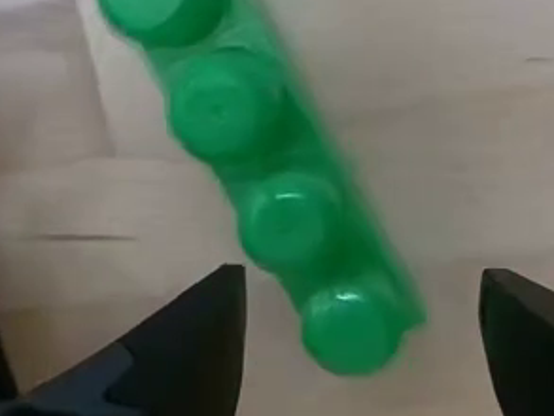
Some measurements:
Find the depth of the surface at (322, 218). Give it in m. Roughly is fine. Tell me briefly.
Around 0.15m.
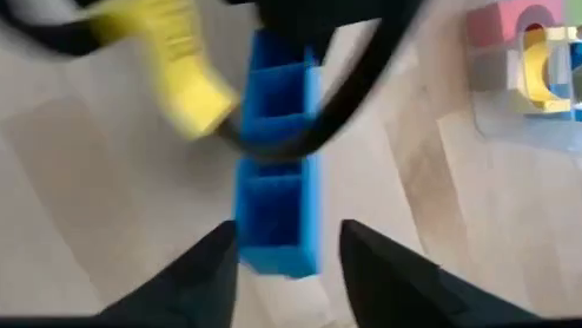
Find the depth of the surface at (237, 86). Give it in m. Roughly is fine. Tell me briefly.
Around 0.26m.
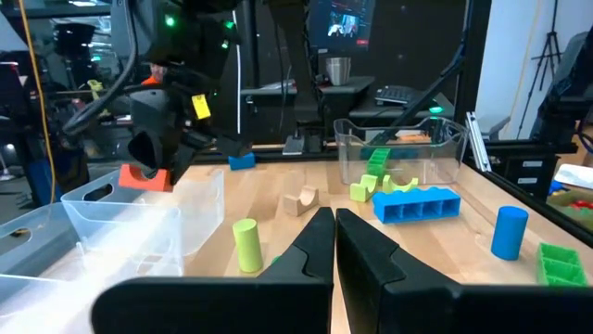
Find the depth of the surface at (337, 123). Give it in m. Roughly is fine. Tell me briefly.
Around 0.70m.
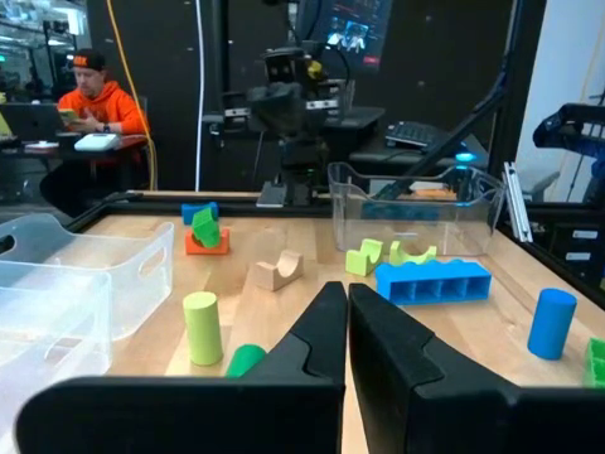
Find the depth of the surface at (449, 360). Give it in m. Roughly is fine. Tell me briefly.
Around 0.06m.
